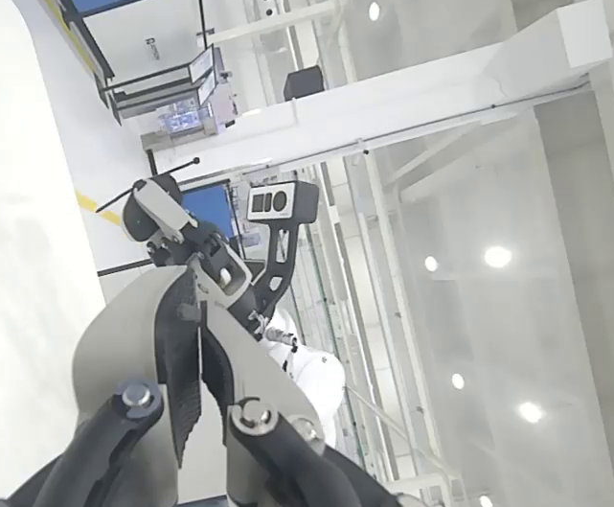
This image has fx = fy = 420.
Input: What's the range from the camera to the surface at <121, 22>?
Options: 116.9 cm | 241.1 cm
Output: 241.1 cm
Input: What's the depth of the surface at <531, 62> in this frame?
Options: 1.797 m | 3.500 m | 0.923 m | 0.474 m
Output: 3.500 m
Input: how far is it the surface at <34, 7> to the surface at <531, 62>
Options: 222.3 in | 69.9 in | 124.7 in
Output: 124.7 in
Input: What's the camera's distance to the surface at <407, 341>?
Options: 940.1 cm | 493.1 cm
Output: 493.1 cm
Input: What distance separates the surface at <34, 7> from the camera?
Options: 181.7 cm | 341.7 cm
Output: 181.7 cm
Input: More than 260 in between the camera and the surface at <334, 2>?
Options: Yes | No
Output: No
